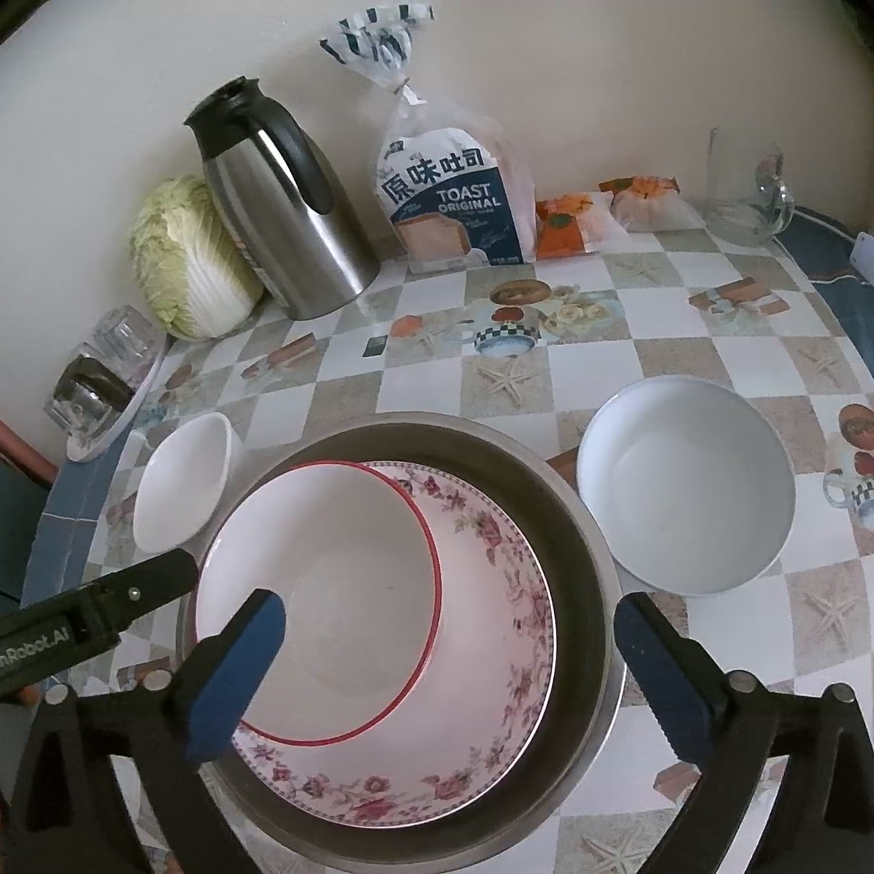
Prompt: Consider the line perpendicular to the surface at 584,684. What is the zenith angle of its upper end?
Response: 10 degrees

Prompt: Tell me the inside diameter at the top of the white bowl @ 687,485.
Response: 0.103 meters

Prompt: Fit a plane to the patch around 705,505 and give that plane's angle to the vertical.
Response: 78 degrees

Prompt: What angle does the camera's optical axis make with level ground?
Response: 52 degrees

